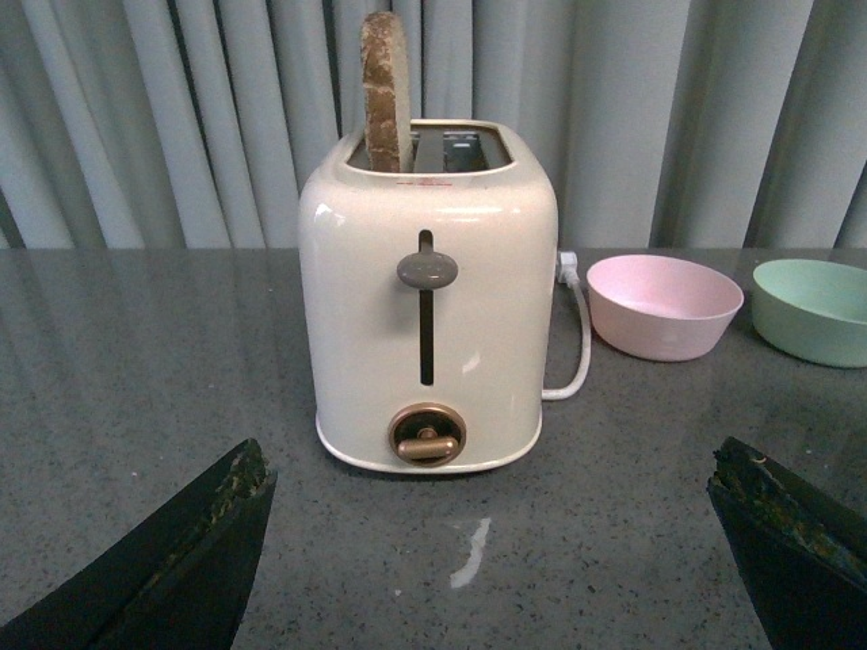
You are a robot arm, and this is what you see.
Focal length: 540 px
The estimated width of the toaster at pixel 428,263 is 11.7 cm.
